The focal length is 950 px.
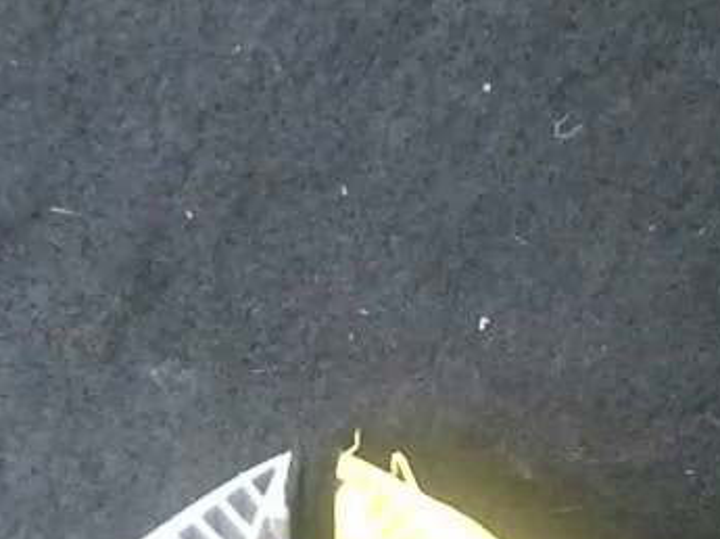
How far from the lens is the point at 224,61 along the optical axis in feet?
0.45

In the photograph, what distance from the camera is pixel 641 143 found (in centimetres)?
13.2

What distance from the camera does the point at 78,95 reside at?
0.14 metres

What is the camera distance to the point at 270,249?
0.14 m

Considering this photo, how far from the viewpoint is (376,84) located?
0.14m

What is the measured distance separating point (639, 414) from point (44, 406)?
0.275ft

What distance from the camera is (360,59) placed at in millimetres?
136

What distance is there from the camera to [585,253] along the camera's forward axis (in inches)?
5.17

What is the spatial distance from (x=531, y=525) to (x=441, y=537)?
33mm

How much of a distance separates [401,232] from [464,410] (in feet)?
0.09

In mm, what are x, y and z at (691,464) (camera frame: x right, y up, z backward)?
(46, -27, -128)

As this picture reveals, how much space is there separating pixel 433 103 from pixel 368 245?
2.2cm

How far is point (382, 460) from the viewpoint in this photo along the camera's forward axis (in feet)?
0.43

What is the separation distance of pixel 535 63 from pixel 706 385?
0.05 meters

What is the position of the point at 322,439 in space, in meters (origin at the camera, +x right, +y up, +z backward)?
(-0.005, -0.024, -0.133)

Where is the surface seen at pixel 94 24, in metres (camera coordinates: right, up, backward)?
(-0.037, 0.034, -0.139)

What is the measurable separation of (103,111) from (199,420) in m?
0.04

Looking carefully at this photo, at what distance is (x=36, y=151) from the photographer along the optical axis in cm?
13.7
